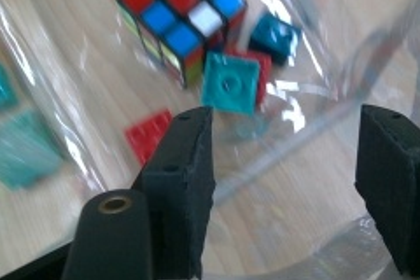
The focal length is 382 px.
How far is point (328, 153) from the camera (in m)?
0.272
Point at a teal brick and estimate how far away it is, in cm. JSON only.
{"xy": [231, 84], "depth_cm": 23.7}
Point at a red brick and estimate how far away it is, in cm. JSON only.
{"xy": [151, 132], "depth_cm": 24.0}
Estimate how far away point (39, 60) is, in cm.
26.0
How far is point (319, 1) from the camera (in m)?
0.300
